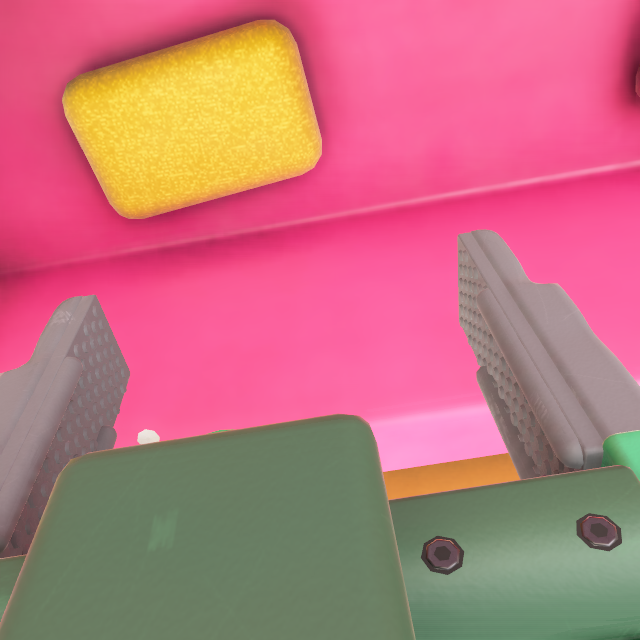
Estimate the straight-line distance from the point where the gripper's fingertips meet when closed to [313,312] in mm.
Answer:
154

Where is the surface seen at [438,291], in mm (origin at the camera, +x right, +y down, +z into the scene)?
(64, -15, 310)

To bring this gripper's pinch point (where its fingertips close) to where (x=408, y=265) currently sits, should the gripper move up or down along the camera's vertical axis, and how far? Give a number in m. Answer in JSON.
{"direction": "up", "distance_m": 0.028}

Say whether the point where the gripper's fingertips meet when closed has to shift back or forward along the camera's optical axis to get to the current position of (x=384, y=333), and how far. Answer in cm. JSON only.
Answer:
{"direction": "forward", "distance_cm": 12.9}

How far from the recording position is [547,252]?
326mm

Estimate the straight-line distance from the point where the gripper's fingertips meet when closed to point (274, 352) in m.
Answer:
0.133

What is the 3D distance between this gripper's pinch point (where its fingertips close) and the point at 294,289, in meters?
0.177

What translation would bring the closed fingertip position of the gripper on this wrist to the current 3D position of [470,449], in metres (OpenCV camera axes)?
(0.075, 0.060, 0.093)

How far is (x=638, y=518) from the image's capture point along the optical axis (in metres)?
0.066

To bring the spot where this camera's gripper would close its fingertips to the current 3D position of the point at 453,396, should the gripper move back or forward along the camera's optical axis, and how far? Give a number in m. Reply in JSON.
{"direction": "forward", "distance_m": 0.086}

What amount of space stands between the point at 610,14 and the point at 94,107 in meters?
0.305

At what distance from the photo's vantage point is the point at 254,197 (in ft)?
1.285

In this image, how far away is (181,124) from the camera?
327mm

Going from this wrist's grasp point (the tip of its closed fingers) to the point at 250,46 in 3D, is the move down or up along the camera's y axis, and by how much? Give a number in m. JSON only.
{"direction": "up", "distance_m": 0.143}

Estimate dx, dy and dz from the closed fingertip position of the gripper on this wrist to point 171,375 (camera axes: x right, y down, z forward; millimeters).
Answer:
(-64, 31, 128)

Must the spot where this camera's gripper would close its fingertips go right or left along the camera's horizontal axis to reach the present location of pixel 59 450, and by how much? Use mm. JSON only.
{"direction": "left", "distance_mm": 44}

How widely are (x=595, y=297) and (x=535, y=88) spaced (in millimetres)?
155

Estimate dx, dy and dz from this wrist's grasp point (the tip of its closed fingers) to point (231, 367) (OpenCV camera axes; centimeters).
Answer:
(-3.4, 2.7, 12.6)

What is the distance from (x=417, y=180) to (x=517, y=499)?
34.5 centimetres

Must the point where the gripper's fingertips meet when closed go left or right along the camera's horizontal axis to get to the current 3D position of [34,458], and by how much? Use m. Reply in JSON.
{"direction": "left", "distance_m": 0.043}
